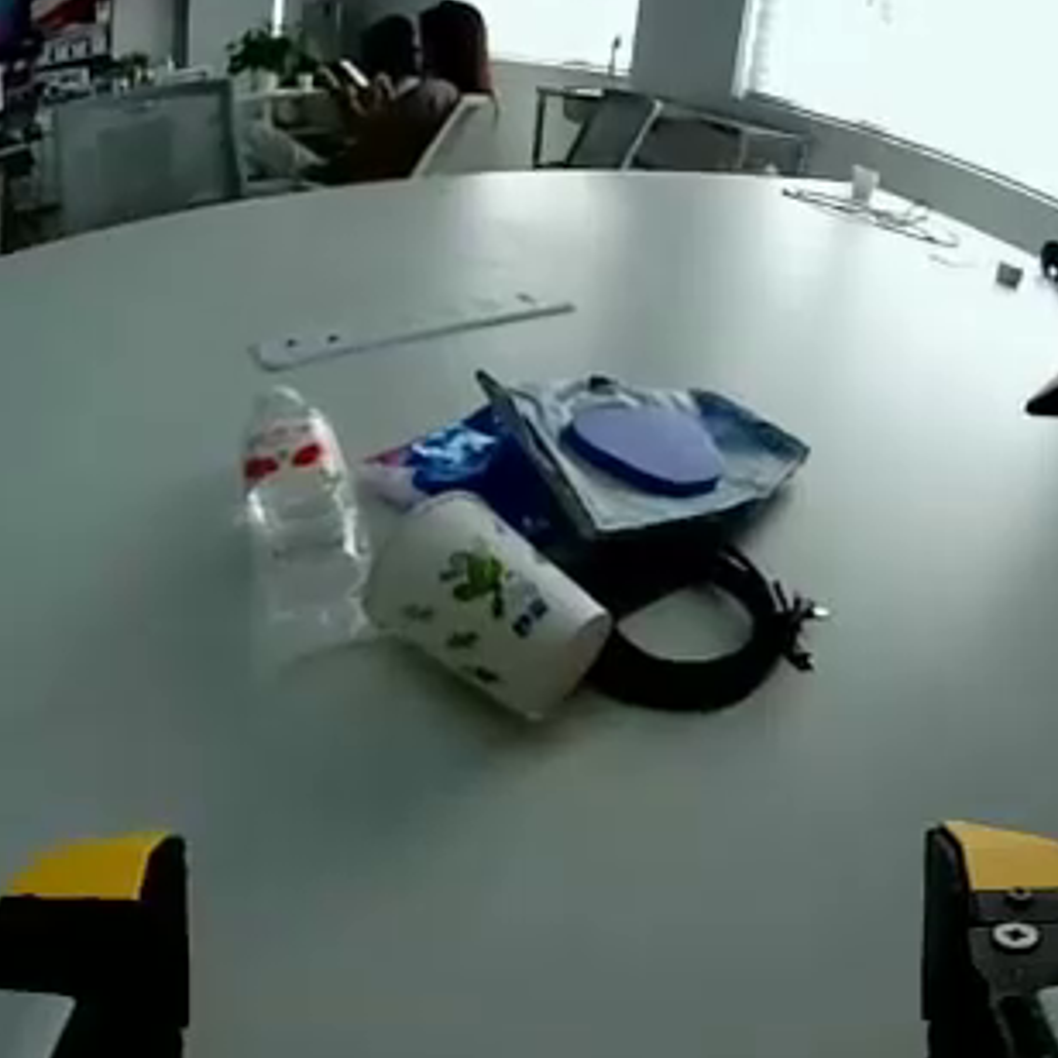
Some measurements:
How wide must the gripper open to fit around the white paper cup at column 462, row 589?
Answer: roughly 5.6 cm
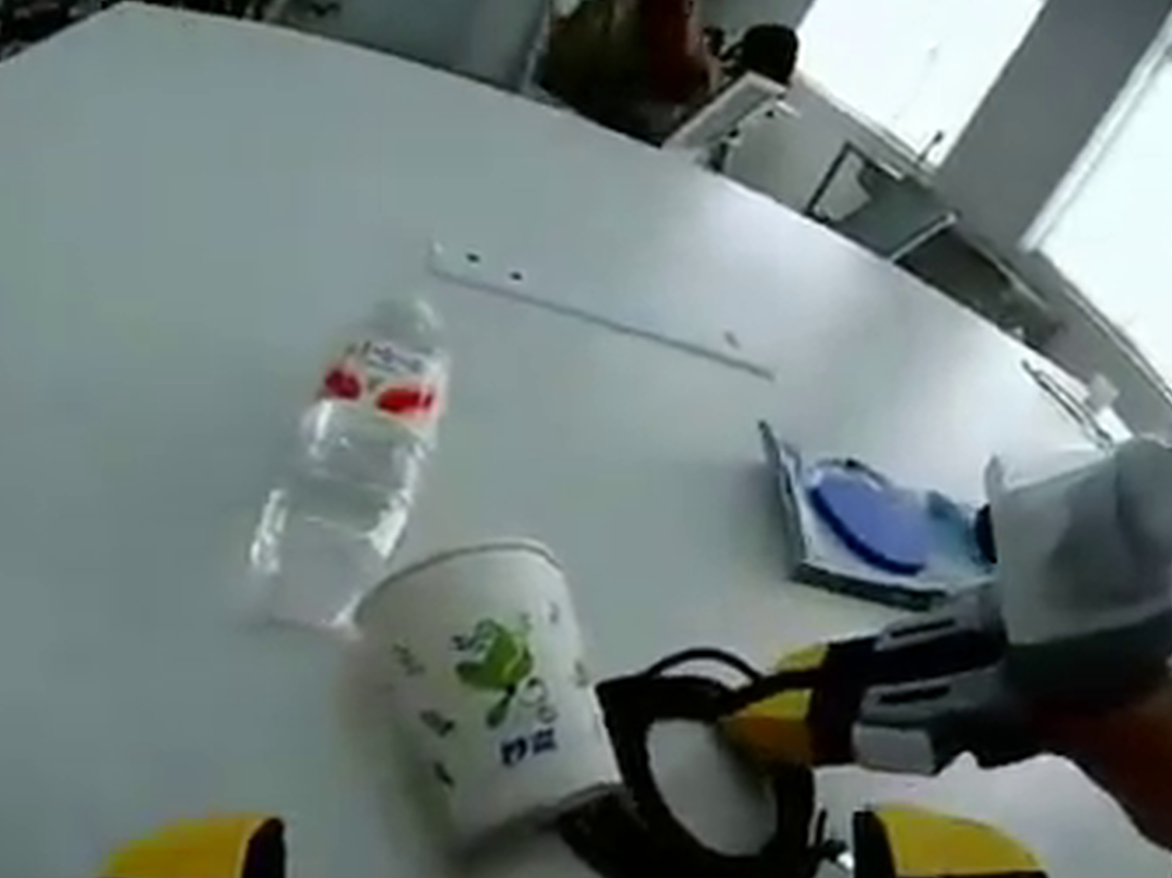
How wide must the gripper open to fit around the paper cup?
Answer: roughly 6.2 cm
